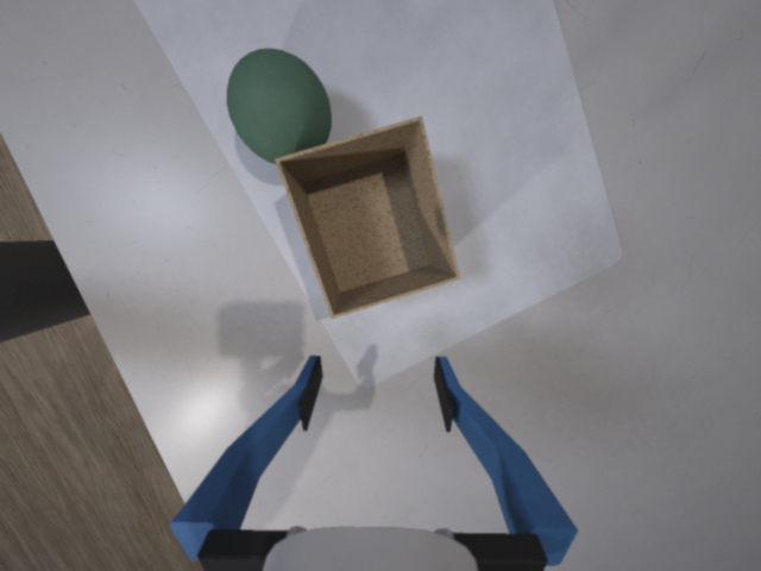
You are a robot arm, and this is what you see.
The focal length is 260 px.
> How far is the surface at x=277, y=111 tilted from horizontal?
about 22°
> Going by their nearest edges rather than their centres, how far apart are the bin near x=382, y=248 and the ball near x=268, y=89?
about 0.004 m
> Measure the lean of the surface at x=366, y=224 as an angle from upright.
about 90°
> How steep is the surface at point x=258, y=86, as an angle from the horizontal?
about 8°
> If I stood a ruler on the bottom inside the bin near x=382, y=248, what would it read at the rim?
about 0.069 m
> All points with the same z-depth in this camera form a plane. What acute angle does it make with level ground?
about 12°
